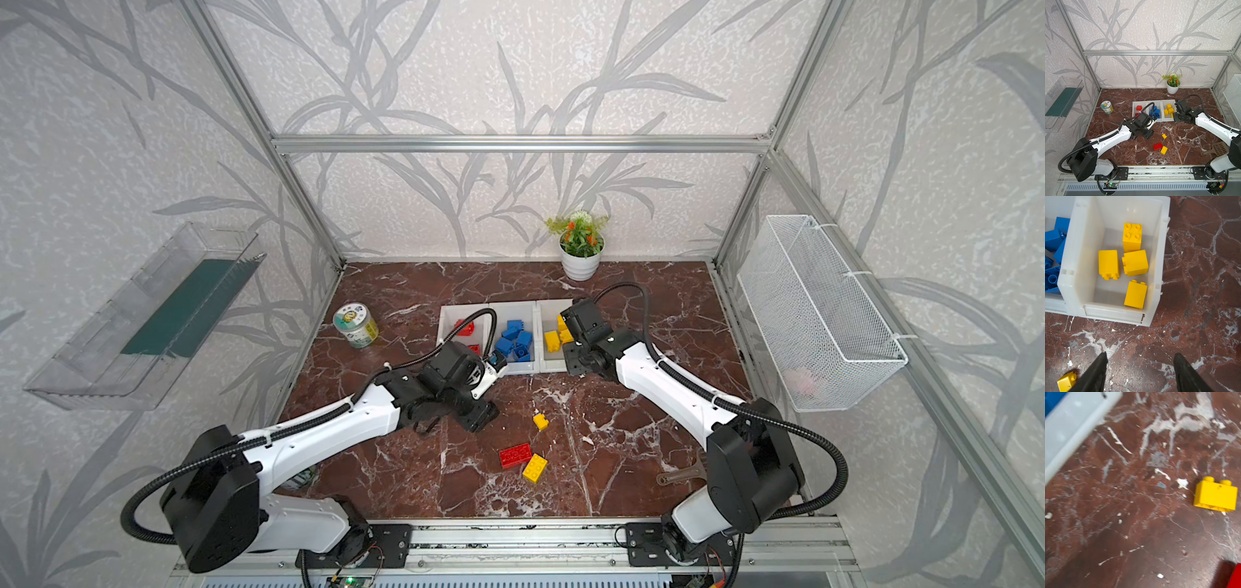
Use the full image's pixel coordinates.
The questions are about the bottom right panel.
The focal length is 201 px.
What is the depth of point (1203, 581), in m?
0.182
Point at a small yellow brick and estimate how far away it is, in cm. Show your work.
Position in the image: (1214, 494)
Edge pixels: (1195, 490), (1236, 497)
Size in pixels = sqrt((1236 - 1195)^2 + (497 - 490)^2) = 42 px
Physical size ≈ 3.5 cm
Distance from the camera = focal length * physical size / size in pixels = 201 * 3.5 / 42 = 16.8 cm
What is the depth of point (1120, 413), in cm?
19.1
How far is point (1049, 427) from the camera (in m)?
0.143
